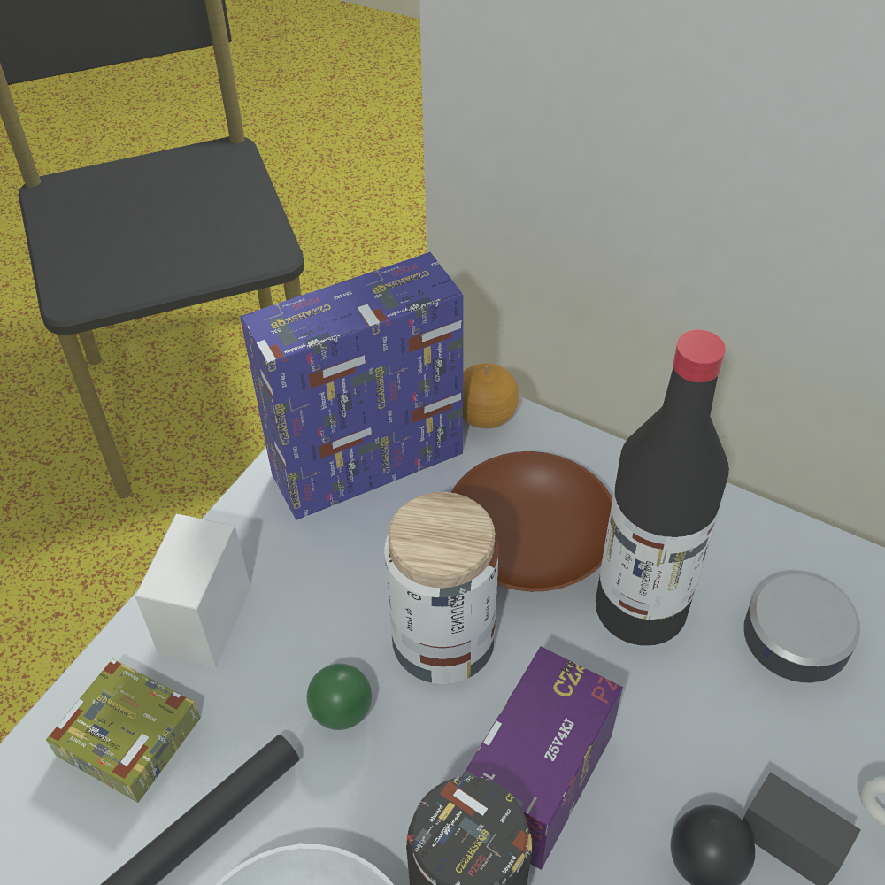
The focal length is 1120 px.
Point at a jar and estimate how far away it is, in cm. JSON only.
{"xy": [442, 587], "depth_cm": 78.0}
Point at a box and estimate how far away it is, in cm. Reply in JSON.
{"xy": [124, 729], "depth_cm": 83.3}
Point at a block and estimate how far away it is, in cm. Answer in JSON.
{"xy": [799, 830], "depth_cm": 76.4}
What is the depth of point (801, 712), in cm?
86.7
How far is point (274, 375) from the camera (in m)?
0.853
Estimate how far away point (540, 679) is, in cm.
79.9
